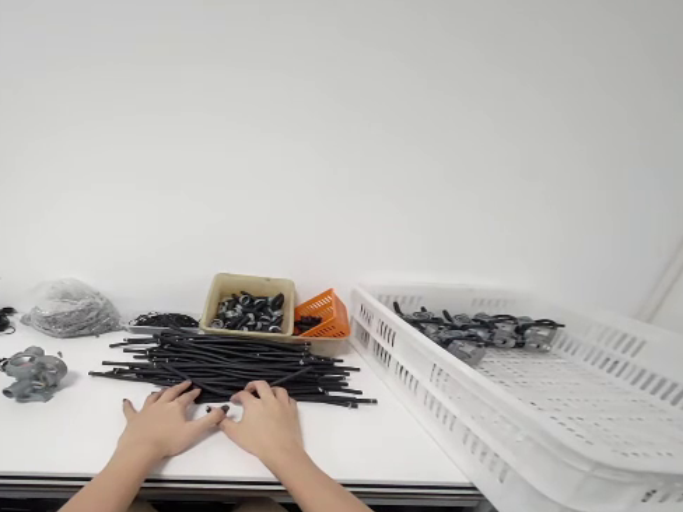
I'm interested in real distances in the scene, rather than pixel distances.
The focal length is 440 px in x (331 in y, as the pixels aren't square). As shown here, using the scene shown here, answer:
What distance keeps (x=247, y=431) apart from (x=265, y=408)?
0.039 meters

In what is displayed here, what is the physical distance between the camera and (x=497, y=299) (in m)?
0.998

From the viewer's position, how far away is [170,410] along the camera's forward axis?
446 mm

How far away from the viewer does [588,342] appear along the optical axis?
36.17 inches

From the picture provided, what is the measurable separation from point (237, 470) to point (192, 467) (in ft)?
0.159

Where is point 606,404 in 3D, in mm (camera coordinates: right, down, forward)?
(395, 306, 751)

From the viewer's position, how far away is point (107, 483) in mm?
304

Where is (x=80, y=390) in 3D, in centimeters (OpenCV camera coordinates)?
(-34.8, 23.7, 50.9)

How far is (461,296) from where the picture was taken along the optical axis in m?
0.981

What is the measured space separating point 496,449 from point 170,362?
0.427m

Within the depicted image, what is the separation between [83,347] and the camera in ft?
2.107

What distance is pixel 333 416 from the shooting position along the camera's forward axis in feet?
1.898

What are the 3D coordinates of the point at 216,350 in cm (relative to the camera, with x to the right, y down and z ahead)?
(-19.0, 19.0, 63.8)

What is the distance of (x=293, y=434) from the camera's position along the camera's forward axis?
454mm

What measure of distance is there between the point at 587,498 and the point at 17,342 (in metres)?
0.776

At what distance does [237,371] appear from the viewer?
0.592 m

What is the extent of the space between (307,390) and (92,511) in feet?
1.223
